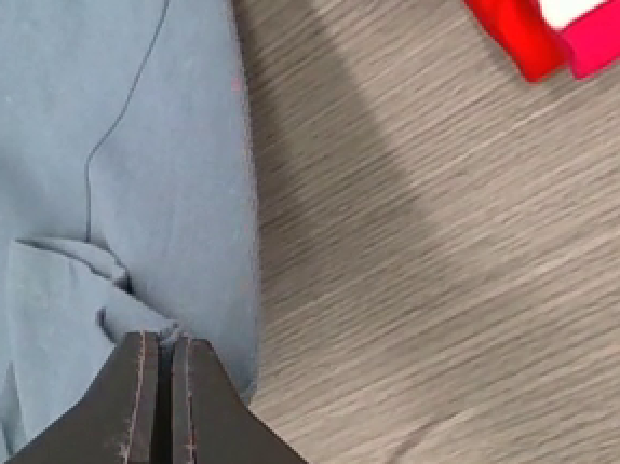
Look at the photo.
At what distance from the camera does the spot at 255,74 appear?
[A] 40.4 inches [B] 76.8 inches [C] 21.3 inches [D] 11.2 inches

D

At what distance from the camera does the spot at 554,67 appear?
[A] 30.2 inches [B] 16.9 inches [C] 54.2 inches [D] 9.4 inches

D

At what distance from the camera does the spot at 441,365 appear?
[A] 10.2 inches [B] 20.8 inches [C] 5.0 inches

A

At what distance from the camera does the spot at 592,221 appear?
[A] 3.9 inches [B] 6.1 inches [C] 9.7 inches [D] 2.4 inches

C

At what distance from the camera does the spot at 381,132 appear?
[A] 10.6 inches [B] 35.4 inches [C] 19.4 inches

A

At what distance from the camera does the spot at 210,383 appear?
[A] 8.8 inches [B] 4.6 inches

B

